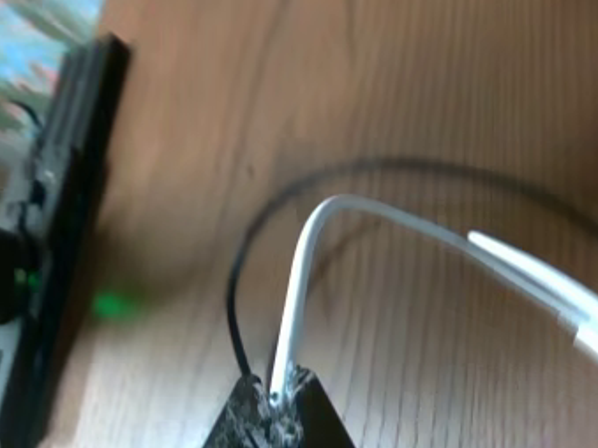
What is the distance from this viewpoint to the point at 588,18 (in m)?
0.258

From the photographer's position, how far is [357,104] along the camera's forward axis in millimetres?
310

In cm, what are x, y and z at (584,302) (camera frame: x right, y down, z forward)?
(10.4, 2.9, 21.6)

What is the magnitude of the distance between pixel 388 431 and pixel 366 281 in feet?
0.218

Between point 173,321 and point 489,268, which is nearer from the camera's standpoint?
point 489,268

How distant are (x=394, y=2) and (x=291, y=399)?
28.9 centimetres

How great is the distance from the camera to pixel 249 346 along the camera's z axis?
287 mm

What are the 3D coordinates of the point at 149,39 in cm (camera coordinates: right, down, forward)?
(-12.0, -14.8, 45.2)

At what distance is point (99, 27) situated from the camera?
0.506 metres

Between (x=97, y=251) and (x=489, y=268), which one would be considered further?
(x=97, y=251)

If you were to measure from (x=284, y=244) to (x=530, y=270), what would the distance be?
12.1cm

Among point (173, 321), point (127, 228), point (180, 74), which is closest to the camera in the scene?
point (173, 321)

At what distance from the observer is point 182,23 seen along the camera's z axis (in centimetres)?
43.4

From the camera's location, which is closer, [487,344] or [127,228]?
[487,344]

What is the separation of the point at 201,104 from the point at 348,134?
0.124 metres

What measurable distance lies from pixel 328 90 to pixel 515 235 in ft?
0.451

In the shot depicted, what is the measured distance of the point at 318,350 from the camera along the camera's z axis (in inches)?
10.45

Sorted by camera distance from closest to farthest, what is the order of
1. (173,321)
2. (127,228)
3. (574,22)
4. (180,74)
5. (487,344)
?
1. (487,344)
2. (574,22)
3. (173,321)
4. (127,228)
5. (180,74)

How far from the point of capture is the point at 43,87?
4.070 feet

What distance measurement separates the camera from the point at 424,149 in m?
0.277

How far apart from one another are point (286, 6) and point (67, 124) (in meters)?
0.190

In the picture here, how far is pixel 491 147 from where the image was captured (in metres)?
0.259

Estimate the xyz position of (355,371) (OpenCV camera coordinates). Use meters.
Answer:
(0.024, 0.064, 0.252)
